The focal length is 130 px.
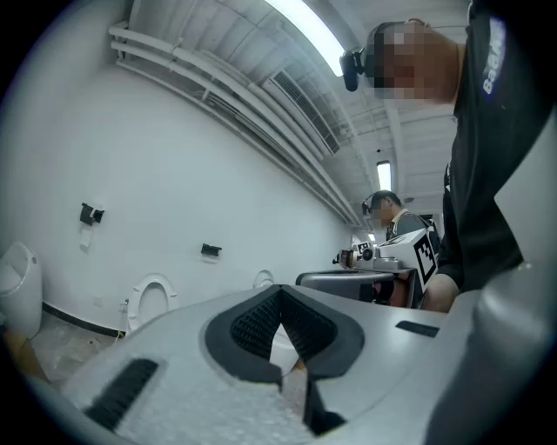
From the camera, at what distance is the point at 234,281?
52.61 inches

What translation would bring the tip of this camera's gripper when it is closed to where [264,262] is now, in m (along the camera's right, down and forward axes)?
(-0.190, 0.475, 1.522)

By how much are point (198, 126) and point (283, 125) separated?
0.95 metres

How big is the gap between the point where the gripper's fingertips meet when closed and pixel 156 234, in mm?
1288

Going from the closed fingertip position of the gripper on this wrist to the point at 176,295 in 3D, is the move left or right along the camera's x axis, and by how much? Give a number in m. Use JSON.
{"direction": "left", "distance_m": 0.723}

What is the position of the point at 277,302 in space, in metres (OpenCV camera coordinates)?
(-0.001, 0.064, 0.094)

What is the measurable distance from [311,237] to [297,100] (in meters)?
2.12

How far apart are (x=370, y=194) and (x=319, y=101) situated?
229.5 cm

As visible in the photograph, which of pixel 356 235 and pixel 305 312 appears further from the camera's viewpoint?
pixel 356 235

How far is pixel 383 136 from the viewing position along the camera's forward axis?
1329 millimetres

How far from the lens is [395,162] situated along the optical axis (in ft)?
5.35

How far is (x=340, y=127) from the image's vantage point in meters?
1.45

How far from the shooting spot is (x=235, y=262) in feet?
4.49

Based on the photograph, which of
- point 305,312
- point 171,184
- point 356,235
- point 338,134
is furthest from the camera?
point 356,235

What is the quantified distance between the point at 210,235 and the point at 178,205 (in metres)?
0.41

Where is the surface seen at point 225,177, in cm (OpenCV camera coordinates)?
(-58.0, -47.9, 135.9)

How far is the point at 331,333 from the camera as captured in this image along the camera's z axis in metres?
0.05

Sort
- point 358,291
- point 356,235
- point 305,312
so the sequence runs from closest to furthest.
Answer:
point 305,312
point 358,291
point 356,235

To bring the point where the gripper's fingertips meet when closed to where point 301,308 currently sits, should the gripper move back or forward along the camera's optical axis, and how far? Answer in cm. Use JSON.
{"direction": "back", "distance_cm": 3.5}

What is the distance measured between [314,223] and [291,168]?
3.859ft

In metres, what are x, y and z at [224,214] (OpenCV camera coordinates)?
(-0.565, -0.071, 1.334)

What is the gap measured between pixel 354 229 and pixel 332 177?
2.51 metres

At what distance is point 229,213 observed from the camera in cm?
137.0

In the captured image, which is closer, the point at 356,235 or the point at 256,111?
the point at 256,111

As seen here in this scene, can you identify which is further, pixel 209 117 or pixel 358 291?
pixel 209 117

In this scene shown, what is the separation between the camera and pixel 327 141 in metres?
1.50

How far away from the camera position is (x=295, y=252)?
2.08 metres
